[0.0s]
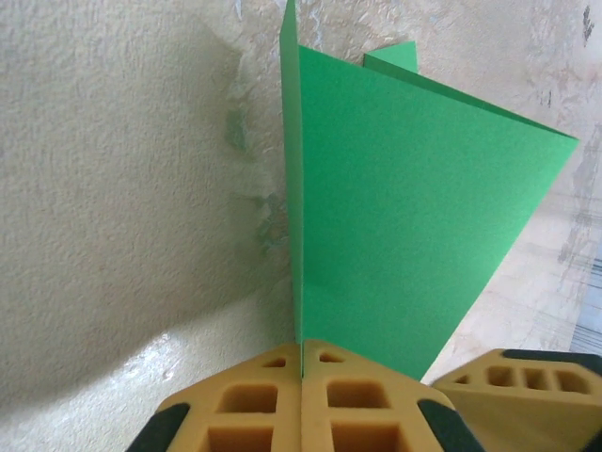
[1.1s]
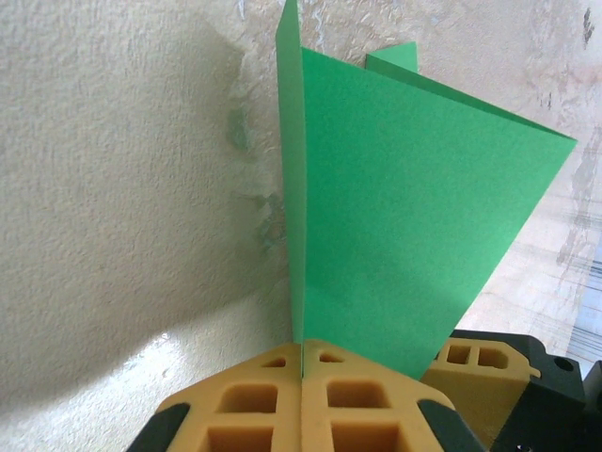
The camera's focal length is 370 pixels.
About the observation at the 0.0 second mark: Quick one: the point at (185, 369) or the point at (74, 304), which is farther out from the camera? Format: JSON {"answer": "point at (185, 369)"}
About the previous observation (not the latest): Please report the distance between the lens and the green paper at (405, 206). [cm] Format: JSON {"answer_cm": 10.0}
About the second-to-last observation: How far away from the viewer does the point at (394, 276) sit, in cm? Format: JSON {"answer_cm": 10.8}
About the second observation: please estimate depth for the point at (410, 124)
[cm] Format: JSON {"answer_cm": 8.8}
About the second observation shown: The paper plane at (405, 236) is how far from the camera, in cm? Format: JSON {"answer_cm": 10.0}
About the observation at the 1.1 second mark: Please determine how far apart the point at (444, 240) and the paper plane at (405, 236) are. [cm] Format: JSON {"answer_cm": 1.1}
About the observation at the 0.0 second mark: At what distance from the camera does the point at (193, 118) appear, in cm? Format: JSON {"answer_cm": 8.9}
